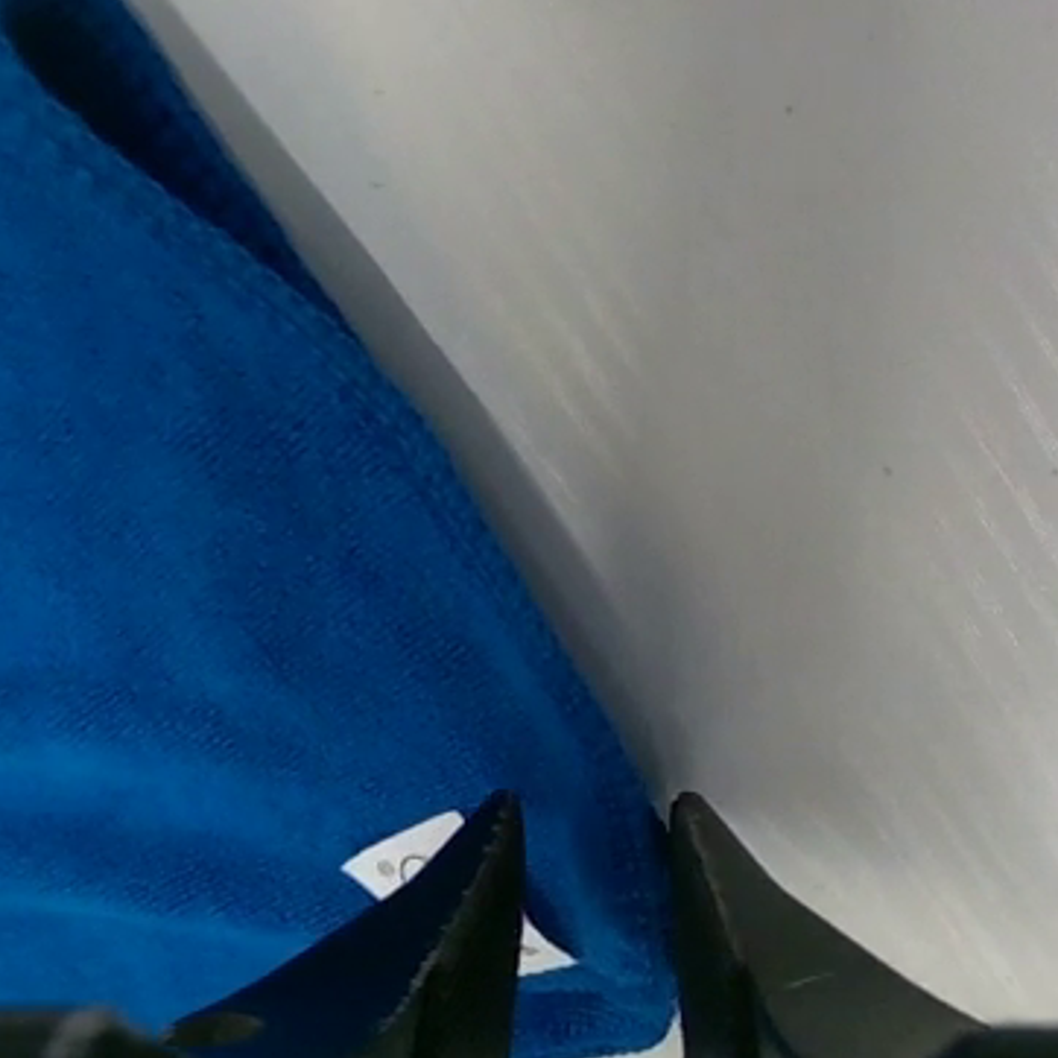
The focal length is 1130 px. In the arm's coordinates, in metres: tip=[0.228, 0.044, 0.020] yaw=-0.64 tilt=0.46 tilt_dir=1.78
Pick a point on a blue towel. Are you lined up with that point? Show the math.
Blue towel: pixel (86, 606)
Going straight down, the gripper lands at: (607, 766)
Offset right in the picture ≈ -0.085 m
Offset up in the picture ≈ 0.012 m
Picture right, in the arm's axes = (cos(yaw), sin(yaw)) = (cos(-0.64), sin(-0.64)) = (0.802, -0.597)
Picture up, in the arm's axes = (-sin(yaw), cos(yaw)) = (0.597, 0.802)
Move = offset right × picture right + offset up × picture up = -0.085 × (0.802, -0.597) + 0.012 × (0.597, 0.802) = (-0.061, 0.060) m
Goal = tip + move = (0.228, 0.044) + (-0.061, 0.060) = (0.167, 0.104) m
Distance to move = √((-0.061)² + 0.060²) = 0.086 m
Lined up (within 0.02 m)? 0.086 ≥ 0.02, so no
